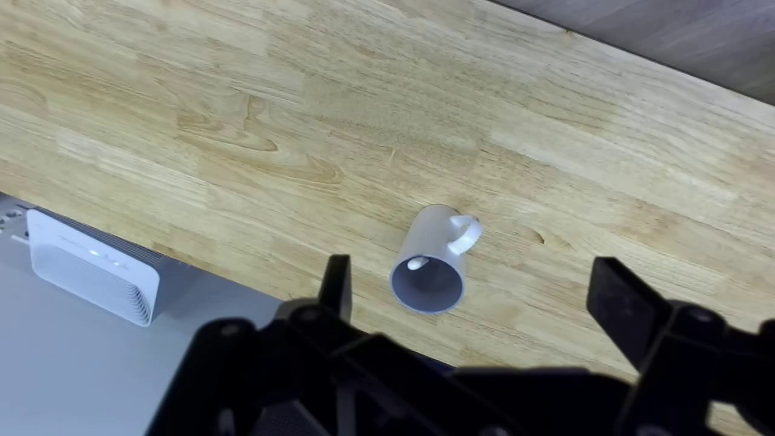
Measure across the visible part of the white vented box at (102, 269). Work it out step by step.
Physical size ≈ 35.7 cm
Edges: (29, 238), (157, 293)
Apparent size = sqrt((157 - 29)^2 + (293 - 238)^2) = 139 px
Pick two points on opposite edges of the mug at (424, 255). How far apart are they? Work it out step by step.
Physical size ≈ 7.4 cm
Edges: (402, 247), (464, 271)
Apparent size = sqrt((464 - 402)^2 + (271 - 247)^2) = 66 px
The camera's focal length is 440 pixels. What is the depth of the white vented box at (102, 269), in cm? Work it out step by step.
Distance from the camera = focal length * physical size / apparent size = 440 * 35.7 / 139 = 113.0 cm
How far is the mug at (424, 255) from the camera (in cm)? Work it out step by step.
Distance from the camera = focal length * physical size / apparent size = 440 * 7.4 / 66 = 49.3 cm
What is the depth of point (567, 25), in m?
0.466
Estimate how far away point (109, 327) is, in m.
1.196
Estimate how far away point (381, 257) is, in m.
0.649
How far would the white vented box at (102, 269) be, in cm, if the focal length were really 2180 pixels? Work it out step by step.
Distance from the camera = focal length * physical size / apparent size = 2180 * 35.7 / 139 = 559.9 cm
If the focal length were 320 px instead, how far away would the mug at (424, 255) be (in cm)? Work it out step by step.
Distance from the camera = focal length * physical size / apparent size = 320 * 7.4 / 66 = 35.9 cm
